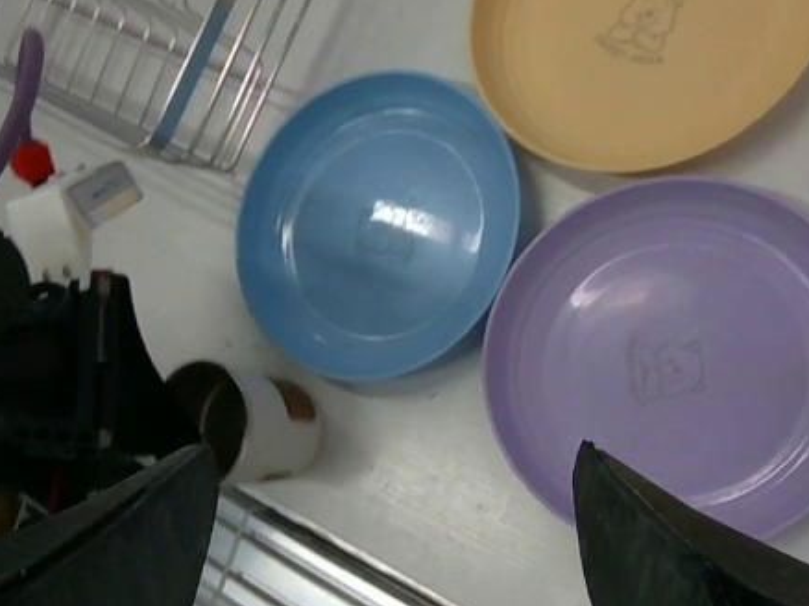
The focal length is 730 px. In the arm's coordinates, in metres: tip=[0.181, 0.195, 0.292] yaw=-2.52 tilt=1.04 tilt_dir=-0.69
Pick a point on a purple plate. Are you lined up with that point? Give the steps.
Purple plate: at (680, 350)
Spot straight below the gripper: (620, 458)
Offset right in the picture ≈ 0.034 m
Offset up in the picture ≈ 0.059 m
Picture right, in the arm's axes = (cos(yaw), sin(yaw)) = (cos(-2.52), sin(-2.52)) = (-0.813, -0.582)
Picture up, in the arm's axes = (-sin(yaw), cos(yaw)) = (0.582, -0.813)
Move = offset right · picture right + offset up · picture up = 0.034 · (-0.813, -0.582) + 0.059 · (0.582, -0.813) = (0.007, -0.068) m
Goal = tip + move = (0.181, 0.195) + (0.007, -0.068) = (0.188, 0.127) m
Length of the move = √(0.007² + (-0.068)²) = 0.068 m
Lined up (within 0.02 m)? 0.068 ≥ 0.02, so no
